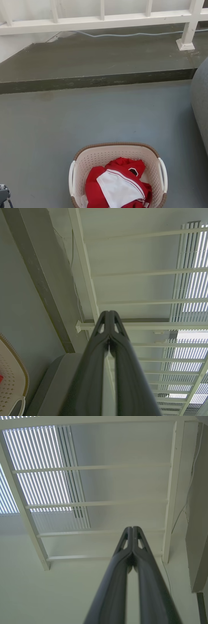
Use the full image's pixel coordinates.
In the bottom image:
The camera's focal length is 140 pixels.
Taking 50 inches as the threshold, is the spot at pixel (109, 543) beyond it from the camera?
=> no
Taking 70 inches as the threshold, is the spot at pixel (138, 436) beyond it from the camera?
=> no
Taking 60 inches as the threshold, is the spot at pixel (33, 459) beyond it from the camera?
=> no
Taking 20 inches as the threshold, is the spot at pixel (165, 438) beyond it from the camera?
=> yes
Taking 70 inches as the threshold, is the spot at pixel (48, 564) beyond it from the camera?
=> no
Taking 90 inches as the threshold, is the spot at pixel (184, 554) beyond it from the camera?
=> no
